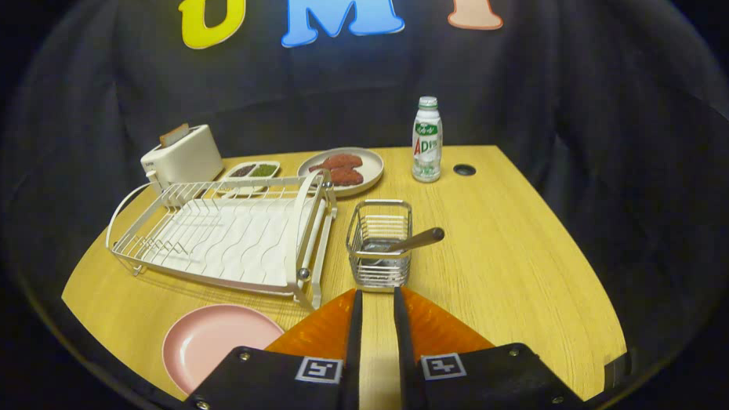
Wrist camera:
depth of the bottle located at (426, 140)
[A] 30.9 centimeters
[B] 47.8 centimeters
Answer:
B
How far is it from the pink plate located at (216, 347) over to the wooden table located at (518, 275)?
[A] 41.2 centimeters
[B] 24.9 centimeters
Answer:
A
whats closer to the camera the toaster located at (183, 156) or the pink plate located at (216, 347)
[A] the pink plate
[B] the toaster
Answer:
A
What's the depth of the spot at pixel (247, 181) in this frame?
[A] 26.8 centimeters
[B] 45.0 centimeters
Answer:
B
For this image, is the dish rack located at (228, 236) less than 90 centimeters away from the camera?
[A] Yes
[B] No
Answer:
A
